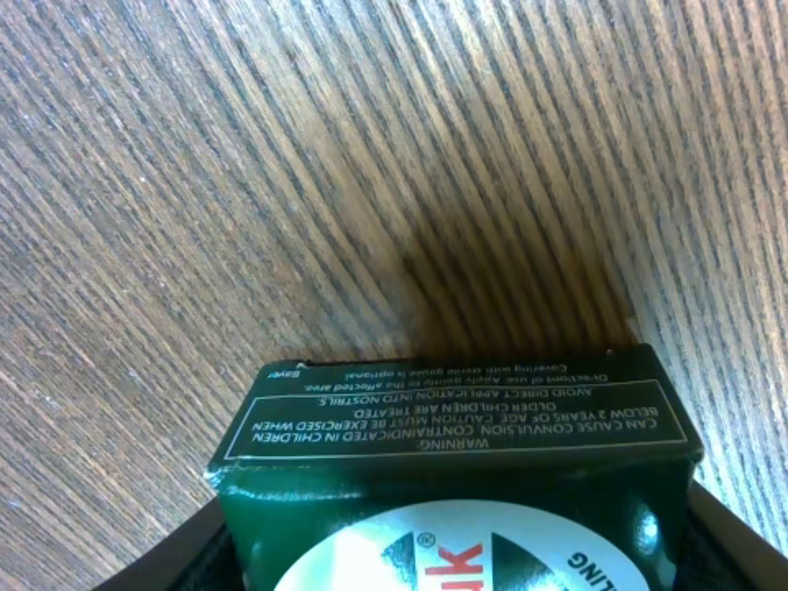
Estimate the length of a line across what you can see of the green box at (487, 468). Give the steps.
Real span ~ 6.2 cm
Edges: (209, 468), (693, 468)
Apparent span = 693 - 209 = 484 px
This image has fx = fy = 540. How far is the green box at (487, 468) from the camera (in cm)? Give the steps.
Distance from the camera = focal length * real span / apparent span = 540 * 6.2 / 484 = 6.9 cm
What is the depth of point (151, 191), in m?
0.078
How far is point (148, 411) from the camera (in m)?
0.092
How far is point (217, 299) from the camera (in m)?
0.084
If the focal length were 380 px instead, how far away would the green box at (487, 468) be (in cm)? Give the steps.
Distance from the camera = focal length * real span / apparent span = 380 * 6.2 / 484 = 4.9 cm
